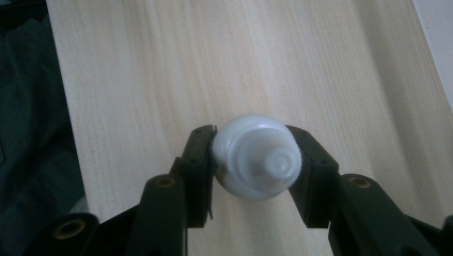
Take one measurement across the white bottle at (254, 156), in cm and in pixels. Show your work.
True size ≈ 3.0 cm
Edge pixels: (236, 119), (274, 195)
Size in pixels = √((274 − 236)² + (195 − 119)²) = 85 px
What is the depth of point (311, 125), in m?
0.13
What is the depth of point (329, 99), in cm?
13.3
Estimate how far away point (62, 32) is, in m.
0.13
